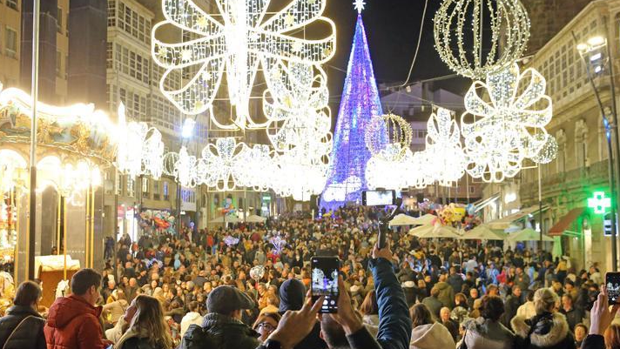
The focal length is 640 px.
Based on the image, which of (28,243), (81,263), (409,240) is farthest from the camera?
(409,240)

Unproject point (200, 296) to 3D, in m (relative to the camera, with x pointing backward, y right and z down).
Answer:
(-12.57, -2.15, 2.40)

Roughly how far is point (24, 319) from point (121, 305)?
17.2ft

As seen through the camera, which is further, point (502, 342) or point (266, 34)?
point (266, 34)

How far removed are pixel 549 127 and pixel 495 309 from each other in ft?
106

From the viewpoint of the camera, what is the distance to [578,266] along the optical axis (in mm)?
30745

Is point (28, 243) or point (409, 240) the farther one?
point (409, 240)

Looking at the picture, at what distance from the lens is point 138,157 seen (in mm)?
18936

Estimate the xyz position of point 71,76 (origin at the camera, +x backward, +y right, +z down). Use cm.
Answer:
(-1647, -610, -252)

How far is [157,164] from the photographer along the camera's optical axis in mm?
22025

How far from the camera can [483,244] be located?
3198 cm

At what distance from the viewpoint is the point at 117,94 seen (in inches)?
1672

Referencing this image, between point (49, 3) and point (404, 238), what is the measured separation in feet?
70.0

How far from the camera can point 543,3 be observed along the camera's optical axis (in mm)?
37990

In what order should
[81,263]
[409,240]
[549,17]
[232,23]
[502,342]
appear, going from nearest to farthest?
[502,342] < [232,23] < [81,263] < [409,240] < [549,17]

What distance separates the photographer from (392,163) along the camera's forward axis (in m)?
25.3

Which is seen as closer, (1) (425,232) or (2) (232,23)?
(2) (232,23)

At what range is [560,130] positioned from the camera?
33.2 m

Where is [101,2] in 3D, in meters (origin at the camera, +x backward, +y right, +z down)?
(-16.81, -5.43, -4.49)

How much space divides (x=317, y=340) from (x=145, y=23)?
45.7m

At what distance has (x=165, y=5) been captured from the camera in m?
12.4

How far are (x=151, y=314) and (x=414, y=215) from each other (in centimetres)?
4781

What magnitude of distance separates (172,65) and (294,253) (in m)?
11.2
